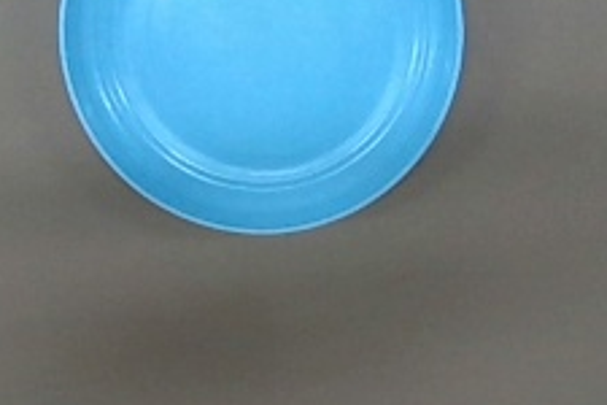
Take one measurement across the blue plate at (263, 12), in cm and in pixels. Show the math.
Physical span ≈ 19.7 cm
Edge pixels: (60, 32), (462, 32)
Apparent span = 462 − 60 = 402 px
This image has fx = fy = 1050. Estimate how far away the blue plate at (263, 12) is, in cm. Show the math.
Distance from the camera = focal length × physical span / apparent span = 1050 × 19.7 / 402 = 51.5 cm
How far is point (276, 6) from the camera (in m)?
0.527
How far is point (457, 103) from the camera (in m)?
0.547
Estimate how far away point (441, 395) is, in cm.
58.4
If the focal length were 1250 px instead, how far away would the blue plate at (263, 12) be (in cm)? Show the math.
Distance from the camera = focal length × physical span / apparent span = 1250 × 19.7 / 402 = 61.3 cm
